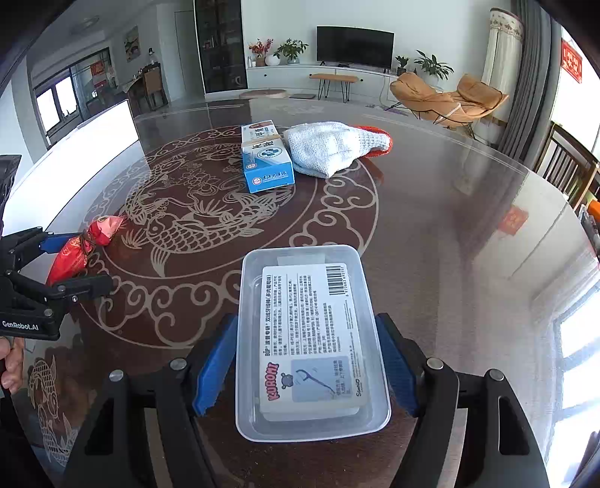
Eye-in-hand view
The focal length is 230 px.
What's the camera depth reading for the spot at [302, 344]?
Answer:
0.093 metres
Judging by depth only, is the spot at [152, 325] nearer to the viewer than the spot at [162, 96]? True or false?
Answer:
true
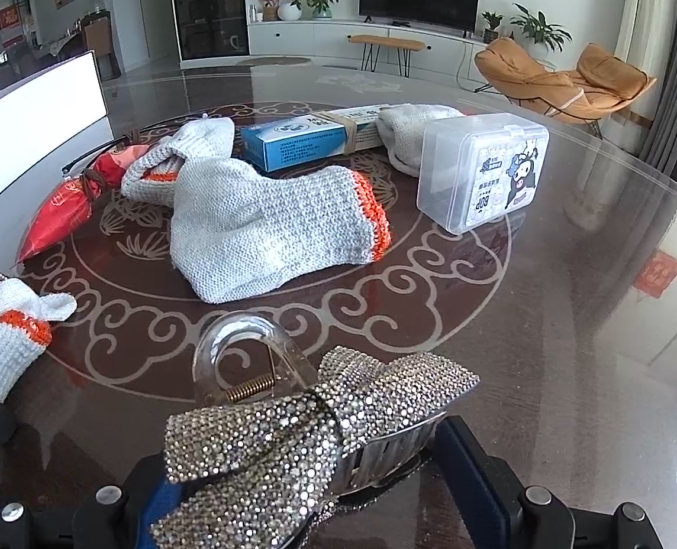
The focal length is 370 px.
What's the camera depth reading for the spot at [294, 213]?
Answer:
0.147 metres
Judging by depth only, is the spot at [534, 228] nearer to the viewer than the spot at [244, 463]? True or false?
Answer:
false
